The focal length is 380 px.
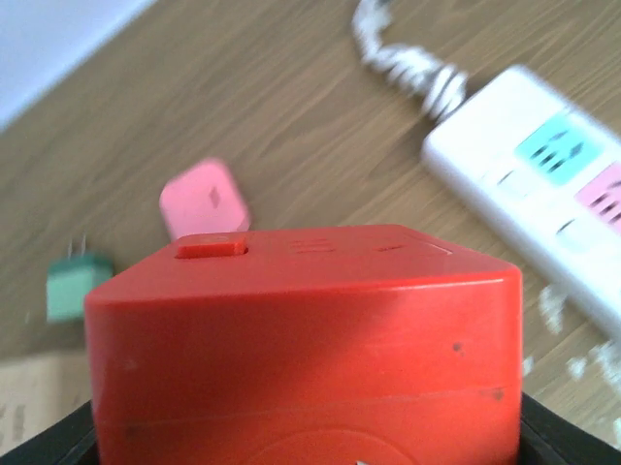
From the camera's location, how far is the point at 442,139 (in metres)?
0.240

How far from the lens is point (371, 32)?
0.290 meters

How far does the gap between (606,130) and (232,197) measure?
258mm

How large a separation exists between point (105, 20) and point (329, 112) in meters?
0.260

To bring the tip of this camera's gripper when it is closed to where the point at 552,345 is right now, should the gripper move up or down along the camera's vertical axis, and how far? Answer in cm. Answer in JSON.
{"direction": "down", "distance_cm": 3.1}

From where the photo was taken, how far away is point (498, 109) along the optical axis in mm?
238

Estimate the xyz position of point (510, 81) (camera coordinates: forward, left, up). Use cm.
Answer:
(24.1, -12.9, 9.9)

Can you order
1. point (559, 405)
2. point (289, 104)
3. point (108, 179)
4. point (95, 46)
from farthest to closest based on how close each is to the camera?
1. point (95, 46)
2. point (108, 179)
3. point (289, 104)
4. point (559, 405)

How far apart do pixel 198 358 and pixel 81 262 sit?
11.24 inches

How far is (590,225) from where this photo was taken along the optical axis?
20.8 centimetres

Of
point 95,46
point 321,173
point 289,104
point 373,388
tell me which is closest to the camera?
point 373,388

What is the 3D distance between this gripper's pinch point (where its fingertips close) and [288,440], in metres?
0.047

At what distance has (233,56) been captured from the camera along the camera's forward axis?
13.16 inches

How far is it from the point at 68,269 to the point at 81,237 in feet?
0.156

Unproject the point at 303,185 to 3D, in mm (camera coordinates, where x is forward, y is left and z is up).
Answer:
(287, 4, 38)

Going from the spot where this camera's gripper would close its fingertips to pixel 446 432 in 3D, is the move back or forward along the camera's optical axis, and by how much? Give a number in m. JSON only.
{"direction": "back", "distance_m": 0.038}

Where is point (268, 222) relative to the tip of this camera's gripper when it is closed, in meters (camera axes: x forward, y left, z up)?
(0.192, 0.031, 0.045)

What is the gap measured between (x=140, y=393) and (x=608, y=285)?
0.773 ft

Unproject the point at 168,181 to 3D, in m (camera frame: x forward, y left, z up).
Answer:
(0.316, 0.117, 0.046)

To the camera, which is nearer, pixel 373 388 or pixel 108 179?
pixel 373 388

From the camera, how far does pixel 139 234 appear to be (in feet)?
1.014

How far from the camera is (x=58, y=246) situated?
1.065 ft

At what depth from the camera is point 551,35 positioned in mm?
273

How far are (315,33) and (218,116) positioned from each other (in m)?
0.108

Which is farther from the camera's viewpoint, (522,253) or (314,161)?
(314,161)

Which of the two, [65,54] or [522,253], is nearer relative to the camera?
[522,253]

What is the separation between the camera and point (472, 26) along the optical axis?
0.289 meters
